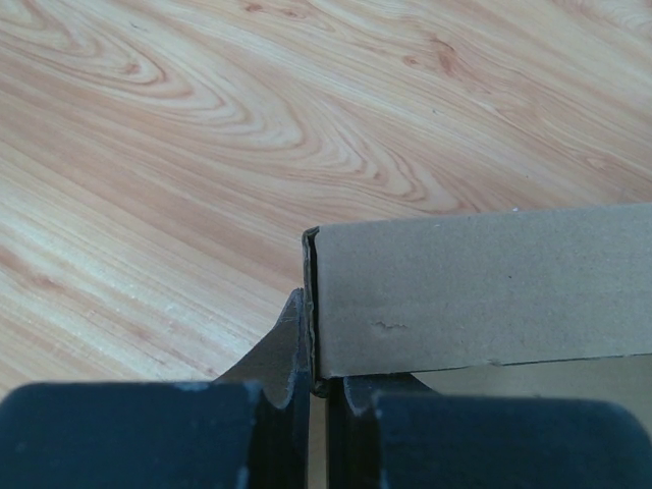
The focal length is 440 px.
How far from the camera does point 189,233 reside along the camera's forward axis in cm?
22.1

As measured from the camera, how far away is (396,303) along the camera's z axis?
8.2 cm

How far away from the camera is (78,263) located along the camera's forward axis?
21.6 cm

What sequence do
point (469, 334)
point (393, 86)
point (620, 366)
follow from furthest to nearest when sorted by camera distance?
point (393, 86) > point (620, 366) > point (469, 334)

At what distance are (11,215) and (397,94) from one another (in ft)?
0.696

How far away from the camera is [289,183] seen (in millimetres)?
230

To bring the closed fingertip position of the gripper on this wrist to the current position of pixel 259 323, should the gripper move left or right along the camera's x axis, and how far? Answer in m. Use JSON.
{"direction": "left", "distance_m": 0.030}

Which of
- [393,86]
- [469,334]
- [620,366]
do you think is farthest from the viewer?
[393,86]

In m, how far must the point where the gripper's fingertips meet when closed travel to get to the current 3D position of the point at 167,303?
0.098

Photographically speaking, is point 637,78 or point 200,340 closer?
point 200,340

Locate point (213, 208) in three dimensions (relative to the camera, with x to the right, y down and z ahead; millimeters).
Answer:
(-58, -18, 225)

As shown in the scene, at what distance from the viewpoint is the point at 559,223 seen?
85mm

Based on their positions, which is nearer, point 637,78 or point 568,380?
point 568,380

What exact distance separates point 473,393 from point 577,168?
0.440 ft

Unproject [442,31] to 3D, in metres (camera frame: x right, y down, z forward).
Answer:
(0.068, -0.124, 0.256)

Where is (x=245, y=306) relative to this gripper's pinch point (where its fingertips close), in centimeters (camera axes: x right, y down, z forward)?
(-3.7, 1.1, 6.4)

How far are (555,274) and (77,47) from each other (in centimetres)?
27.1

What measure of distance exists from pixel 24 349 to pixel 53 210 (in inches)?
2.73

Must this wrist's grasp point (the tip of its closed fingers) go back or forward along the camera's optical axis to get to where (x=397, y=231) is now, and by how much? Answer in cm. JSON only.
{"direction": "back", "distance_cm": 6.4}

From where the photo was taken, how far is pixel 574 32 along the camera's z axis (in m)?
0.260

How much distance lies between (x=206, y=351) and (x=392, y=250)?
15.0 cm

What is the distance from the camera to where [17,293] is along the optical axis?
0.692 ft

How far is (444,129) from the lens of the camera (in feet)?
0.790

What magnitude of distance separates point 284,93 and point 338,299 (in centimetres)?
18.7

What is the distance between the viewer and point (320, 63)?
0.248 m

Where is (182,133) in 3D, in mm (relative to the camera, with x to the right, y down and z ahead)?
(-77, -59, 235)

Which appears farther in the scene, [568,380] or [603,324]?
[568,380]
